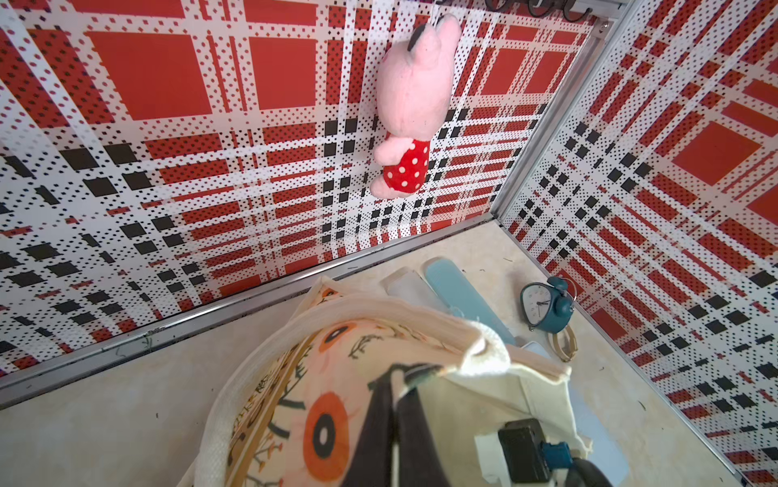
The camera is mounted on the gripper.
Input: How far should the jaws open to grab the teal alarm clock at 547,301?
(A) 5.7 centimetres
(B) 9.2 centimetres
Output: B
